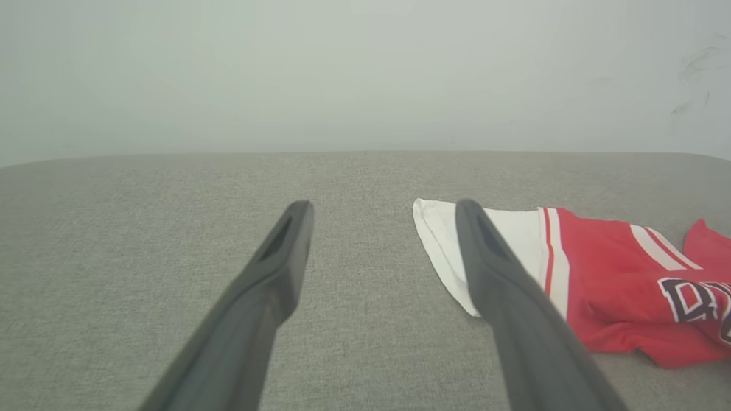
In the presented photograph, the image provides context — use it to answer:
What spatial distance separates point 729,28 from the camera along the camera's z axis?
568 mm

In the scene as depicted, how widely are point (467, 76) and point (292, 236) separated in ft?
1.876

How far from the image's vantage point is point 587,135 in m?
0.671

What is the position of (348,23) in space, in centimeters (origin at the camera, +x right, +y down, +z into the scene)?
(-2.5, -26.8, 51.7)

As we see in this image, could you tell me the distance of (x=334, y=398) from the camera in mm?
209

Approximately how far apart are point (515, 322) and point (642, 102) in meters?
0.793

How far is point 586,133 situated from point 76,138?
89.3 centimetres

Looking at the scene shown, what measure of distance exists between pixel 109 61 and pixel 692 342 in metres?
0.716

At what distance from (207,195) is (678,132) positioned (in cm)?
88.4

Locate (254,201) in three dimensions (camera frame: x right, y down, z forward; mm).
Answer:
(-106, -4, 354)

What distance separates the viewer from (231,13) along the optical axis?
499 millimetres

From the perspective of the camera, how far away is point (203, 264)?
285 mm

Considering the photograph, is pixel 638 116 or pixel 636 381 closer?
pixel 636 381

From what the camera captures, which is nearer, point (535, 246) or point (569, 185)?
point (535, 246)

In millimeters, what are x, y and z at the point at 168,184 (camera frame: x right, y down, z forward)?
(-200, -22, 380)

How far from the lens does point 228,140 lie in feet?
1.992

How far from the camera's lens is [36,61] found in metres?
0.513

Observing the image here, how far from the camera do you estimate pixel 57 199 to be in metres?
0.357

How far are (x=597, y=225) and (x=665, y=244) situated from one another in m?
0.058

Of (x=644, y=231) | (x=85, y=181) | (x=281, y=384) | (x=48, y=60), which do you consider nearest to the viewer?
(x=281, y=384)

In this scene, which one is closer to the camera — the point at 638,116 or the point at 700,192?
the point at 700,192

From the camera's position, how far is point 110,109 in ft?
1.845

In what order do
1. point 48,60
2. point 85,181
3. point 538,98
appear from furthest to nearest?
point 538,98 > point 48,60 > point 85,181
